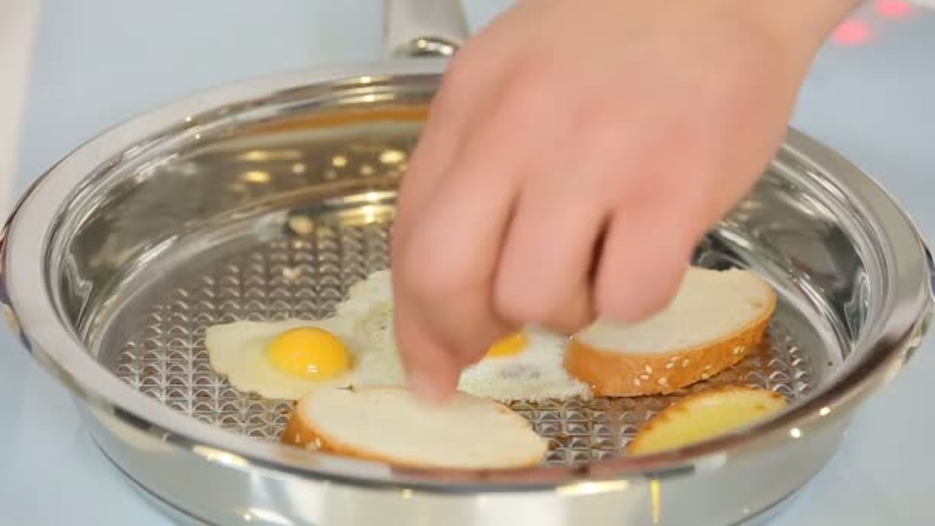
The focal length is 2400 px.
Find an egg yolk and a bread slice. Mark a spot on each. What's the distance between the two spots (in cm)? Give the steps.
Egg yolk: at (309, 354), depth ≈ 68.6 cm
Bread slice: at (414, 428), depth ≈ 62.8 cm
Gap across the image ≈ 3.6 cm
Depth gap = 68.6 − 62.8 = 5.8 cm
Straight-line distance = √(gap across the image² + depth gap²) = √(3.6² + 5.8²) = 6.8 cm
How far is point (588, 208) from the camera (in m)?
0.52
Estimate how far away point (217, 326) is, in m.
0.71
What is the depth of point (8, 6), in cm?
91.3
